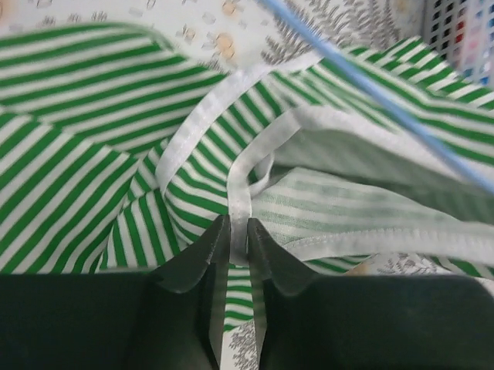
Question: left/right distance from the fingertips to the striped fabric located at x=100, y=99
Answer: left 8.6 centimetres

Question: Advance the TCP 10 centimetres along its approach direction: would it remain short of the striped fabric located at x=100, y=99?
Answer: no

